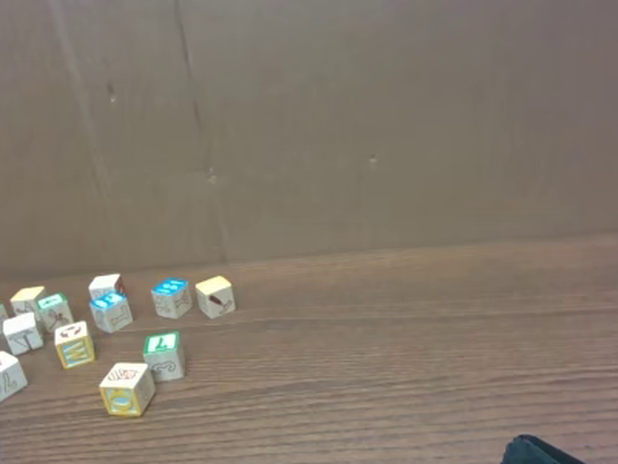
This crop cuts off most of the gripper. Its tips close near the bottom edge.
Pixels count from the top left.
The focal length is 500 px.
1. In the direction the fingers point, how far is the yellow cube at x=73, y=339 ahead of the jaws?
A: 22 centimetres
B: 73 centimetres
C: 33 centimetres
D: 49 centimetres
C
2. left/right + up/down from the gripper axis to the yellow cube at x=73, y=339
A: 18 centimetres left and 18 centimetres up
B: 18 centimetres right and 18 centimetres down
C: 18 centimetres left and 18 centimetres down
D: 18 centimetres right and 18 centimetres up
C
